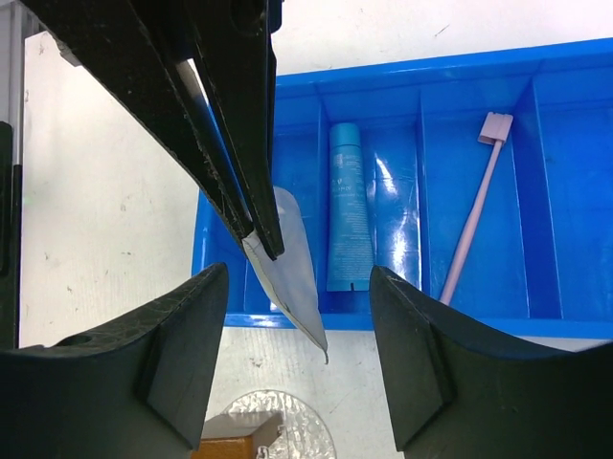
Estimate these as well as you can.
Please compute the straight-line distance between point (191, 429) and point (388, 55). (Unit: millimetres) 380
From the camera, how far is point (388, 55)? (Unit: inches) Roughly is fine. 15
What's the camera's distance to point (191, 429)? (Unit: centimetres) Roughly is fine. 11
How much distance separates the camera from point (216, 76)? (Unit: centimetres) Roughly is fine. 9
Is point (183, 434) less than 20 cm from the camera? Yep
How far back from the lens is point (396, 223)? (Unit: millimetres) 335
